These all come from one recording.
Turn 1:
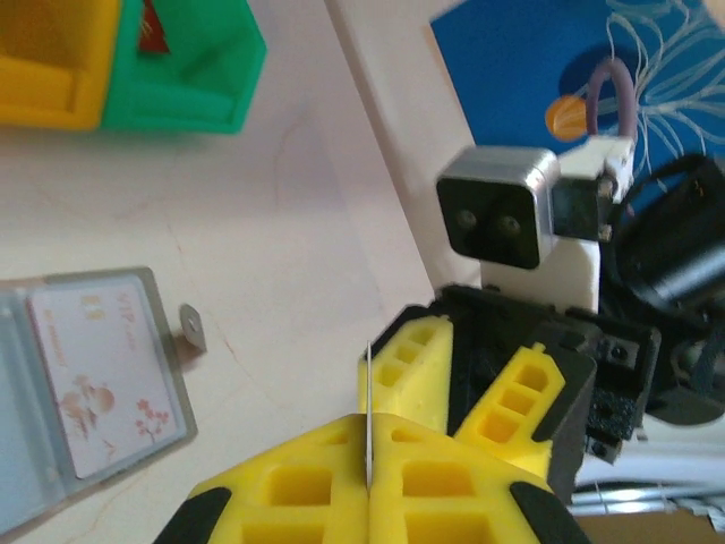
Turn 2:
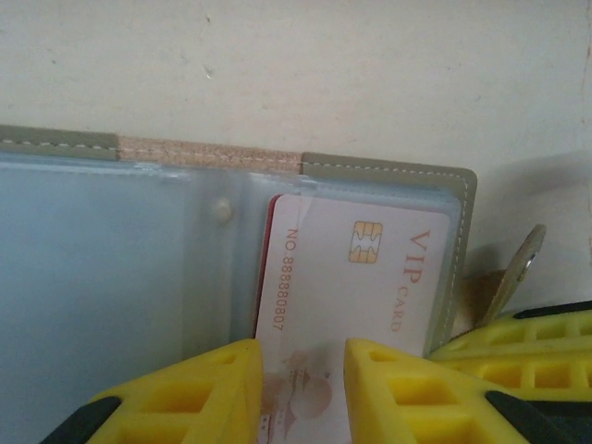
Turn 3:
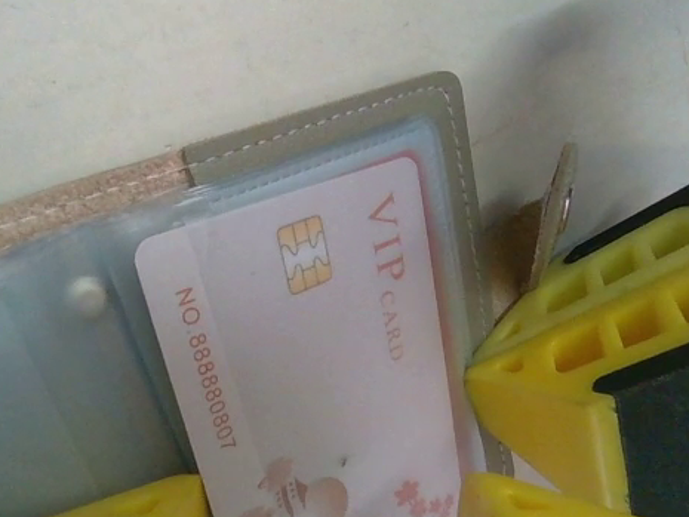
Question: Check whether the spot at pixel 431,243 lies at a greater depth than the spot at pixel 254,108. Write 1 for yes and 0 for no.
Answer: 1

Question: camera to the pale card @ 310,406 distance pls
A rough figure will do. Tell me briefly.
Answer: Close to 10 centimetres.

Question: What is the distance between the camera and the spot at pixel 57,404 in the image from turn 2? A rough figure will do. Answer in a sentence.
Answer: I'd say 8 centimetres.

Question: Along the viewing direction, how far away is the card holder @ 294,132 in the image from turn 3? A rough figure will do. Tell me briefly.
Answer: Roughly 10 centimetres from the viewpoint.

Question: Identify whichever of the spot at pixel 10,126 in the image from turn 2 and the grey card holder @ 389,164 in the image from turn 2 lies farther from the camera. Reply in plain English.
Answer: Farther: the grey card holder @ 389,164 in the image from turn 2

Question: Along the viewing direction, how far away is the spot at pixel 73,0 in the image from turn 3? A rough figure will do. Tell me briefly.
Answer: Roughly 8 centimetres.

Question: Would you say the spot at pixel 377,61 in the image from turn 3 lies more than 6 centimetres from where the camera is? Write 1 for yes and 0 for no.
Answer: 1

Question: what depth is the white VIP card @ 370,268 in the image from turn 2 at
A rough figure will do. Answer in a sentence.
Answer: The white VIP card @ 370,268 in the image from turn 2 sits about 10 centimetres away.

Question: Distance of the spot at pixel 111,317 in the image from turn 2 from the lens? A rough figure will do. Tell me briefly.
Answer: Depth: 8 centimetres.

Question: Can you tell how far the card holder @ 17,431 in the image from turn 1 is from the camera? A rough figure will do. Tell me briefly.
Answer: Around 18 centimetres.

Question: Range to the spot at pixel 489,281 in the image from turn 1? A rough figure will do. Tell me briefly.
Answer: 21 centimetres.

